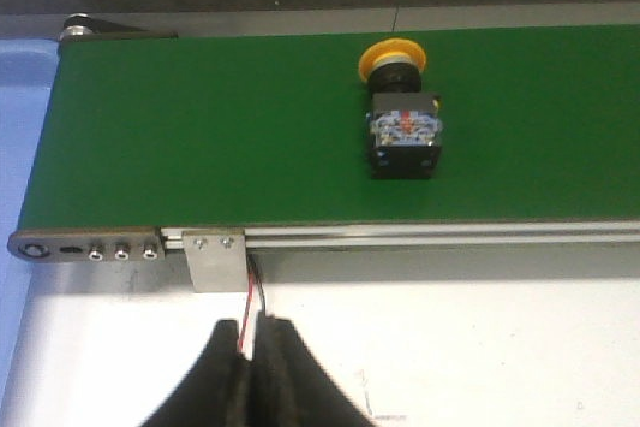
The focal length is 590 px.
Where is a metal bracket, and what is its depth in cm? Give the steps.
Pixel: (214, 253)
Endpoints: (187, 260), (245, 260)
Size in pixels = 245 − 187 = 58 px
True size ≈ 3.2 cm
Depth = focal length × true size / size in pixels = 590 × 3.2 / 58 = 32.6 cm
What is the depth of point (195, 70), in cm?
36.9
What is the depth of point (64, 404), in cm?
32.7
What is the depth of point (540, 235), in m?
0.313
